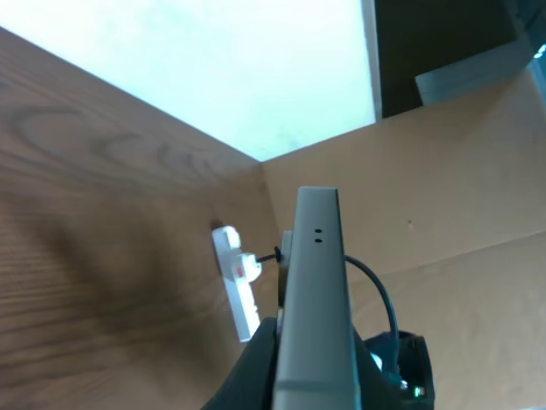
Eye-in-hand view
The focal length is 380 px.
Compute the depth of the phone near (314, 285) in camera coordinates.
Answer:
0.085 m.
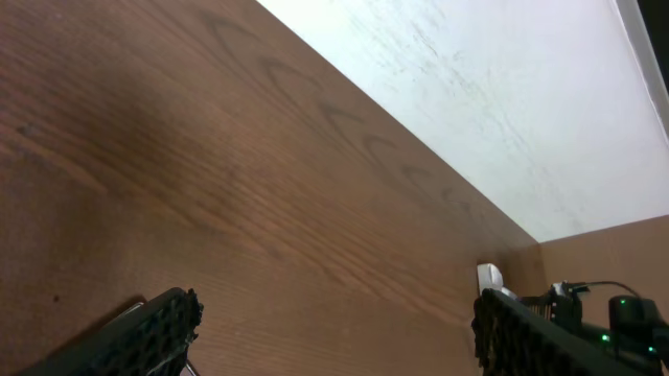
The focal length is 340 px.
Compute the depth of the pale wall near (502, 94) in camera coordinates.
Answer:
0.595 m.
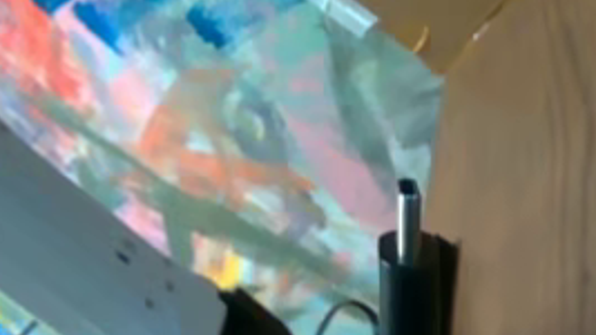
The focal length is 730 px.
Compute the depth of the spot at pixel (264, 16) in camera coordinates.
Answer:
0.928 m.
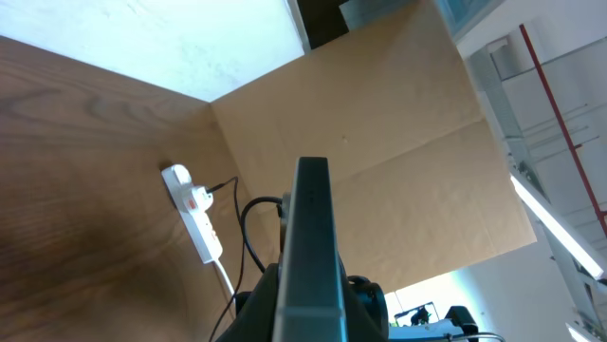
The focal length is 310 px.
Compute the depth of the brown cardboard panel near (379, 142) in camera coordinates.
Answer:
0.951 m.
